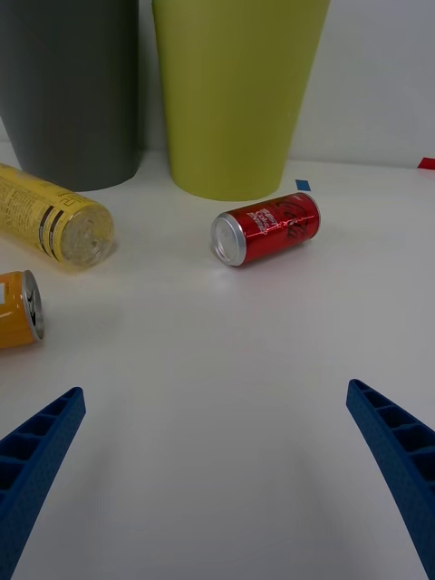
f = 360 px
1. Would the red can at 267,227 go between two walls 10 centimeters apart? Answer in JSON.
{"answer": true}
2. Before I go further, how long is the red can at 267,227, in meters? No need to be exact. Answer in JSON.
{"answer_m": 0.12}
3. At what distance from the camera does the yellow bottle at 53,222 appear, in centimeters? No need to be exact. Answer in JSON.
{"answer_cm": 29}
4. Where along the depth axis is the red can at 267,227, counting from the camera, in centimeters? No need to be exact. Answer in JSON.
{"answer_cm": 33}
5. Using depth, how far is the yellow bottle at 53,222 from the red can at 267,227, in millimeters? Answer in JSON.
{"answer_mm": 187}
